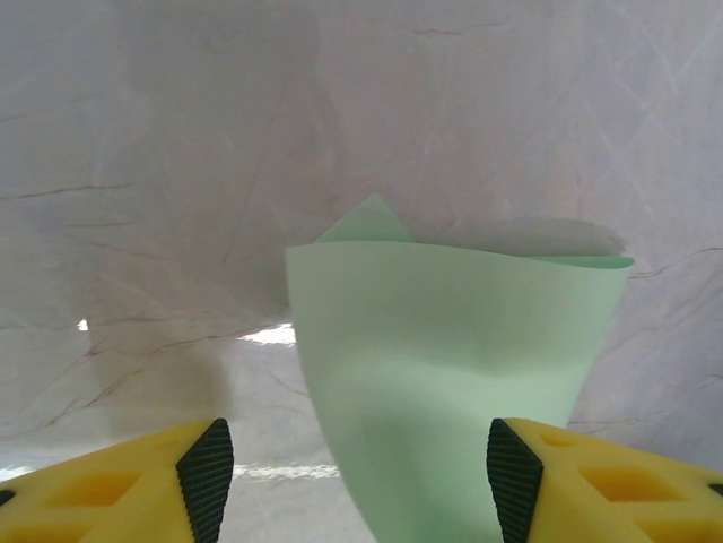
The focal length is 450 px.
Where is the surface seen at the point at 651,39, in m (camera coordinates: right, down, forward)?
(0.060, -0.047, 0.089)

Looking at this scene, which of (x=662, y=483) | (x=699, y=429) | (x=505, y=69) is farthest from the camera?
(x=699, y=429)

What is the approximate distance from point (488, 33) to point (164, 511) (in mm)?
96

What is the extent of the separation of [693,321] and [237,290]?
0.425 ft

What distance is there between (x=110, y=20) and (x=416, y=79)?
0.165ft

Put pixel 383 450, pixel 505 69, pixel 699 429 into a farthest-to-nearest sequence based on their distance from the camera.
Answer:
1. pixel 699 429
2. pixel 383 450
3. pixel 505 69

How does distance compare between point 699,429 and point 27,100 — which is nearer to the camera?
point 27,100

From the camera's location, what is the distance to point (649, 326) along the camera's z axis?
12.4 cm

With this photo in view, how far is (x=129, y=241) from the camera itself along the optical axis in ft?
0.260

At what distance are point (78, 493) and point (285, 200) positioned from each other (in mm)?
58

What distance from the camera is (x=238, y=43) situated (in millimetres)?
71

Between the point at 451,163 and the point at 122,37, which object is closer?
the point at 122,37

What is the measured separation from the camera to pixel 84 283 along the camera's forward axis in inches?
3.16

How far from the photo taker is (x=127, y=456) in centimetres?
7.3

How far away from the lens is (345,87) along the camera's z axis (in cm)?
7.8

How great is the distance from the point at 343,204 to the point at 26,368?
6.8cm

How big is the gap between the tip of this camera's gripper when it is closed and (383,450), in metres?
0.025

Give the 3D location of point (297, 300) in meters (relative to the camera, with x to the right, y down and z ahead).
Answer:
(-0.012, 0.006, 0.093)

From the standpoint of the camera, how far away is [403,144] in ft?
0.279

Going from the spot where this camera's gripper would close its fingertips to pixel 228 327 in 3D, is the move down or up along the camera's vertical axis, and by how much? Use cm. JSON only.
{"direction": "up", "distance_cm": 2.4}

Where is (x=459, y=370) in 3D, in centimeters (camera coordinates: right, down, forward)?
(2.6, 2.4, 10.9)

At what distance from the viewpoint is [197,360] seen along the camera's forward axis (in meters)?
0.092

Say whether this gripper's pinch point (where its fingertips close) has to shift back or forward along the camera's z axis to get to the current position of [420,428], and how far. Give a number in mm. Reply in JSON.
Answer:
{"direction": "forward", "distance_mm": 21}

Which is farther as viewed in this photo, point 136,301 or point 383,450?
point 383,450

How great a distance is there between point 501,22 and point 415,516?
0.126m

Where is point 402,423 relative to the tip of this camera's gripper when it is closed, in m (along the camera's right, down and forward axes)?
(0.011, 0.003, 0.019)

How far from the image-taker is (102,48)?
0.219 feet
